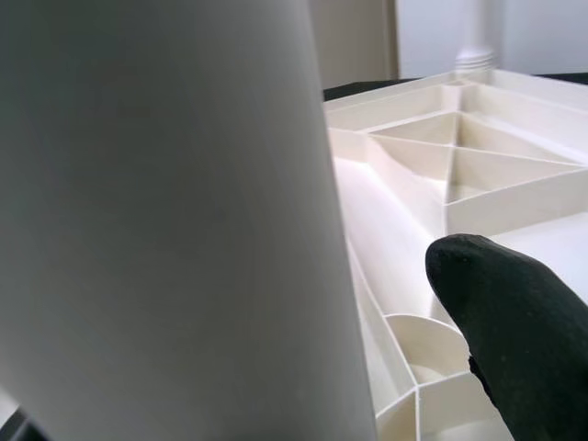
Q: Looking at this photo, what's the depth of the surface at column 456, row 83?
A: 51.4 cm.
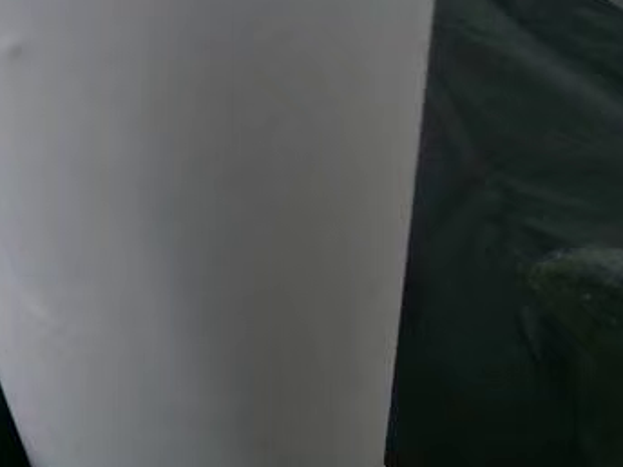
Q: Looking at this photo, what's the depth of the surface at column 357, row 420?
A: 6.2 cm.
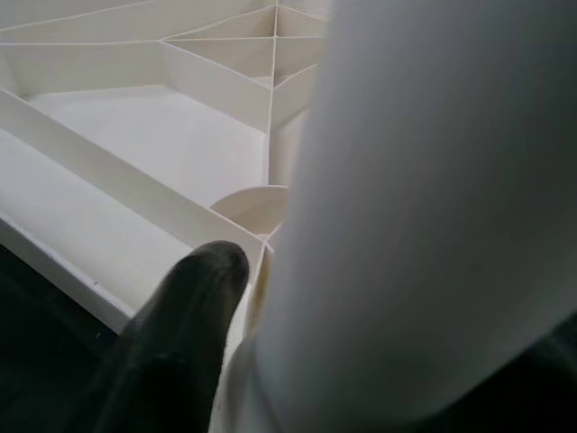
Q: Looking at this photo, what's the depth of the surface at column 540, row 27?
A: 5.2 cm.
